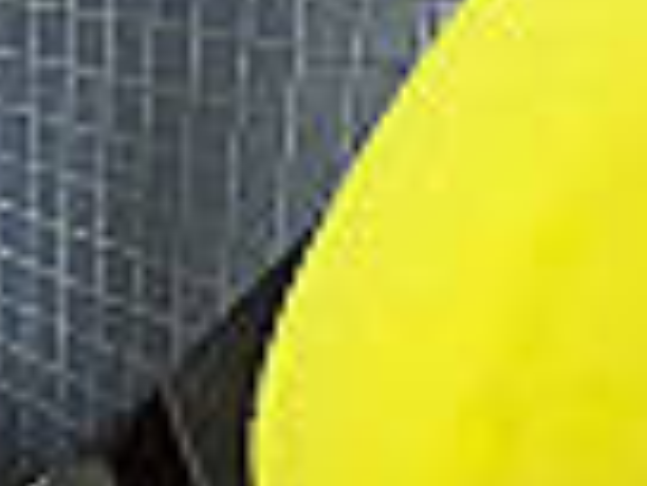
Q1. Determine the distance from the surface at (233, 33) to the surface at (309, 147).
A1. Around 11.4 cm.

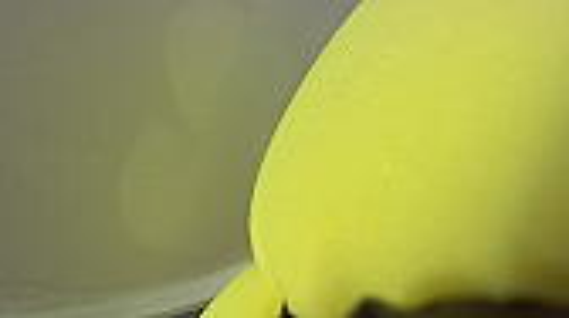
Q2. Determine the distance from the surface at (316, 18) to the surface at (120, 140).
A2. Around 14.2 cm.

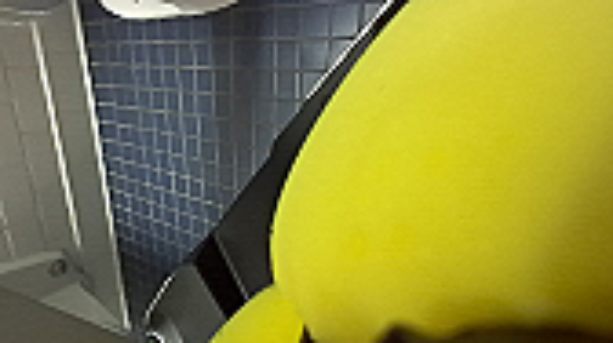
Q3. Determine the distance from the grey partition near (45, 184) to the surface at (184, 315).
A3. Around 71.3 cm.

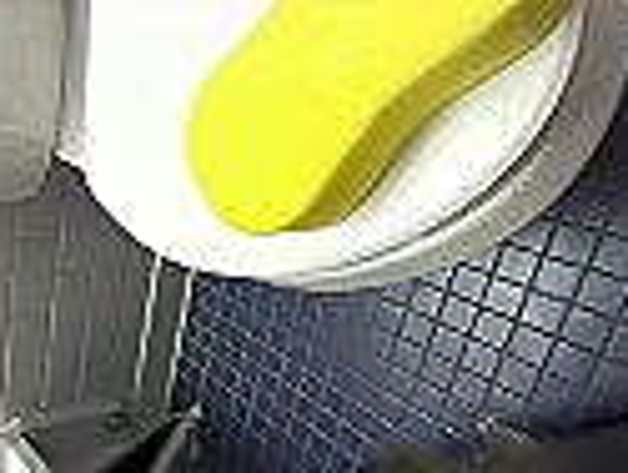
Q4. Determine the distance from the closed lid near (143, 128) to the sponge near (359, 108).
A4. Around 25.8 cm.

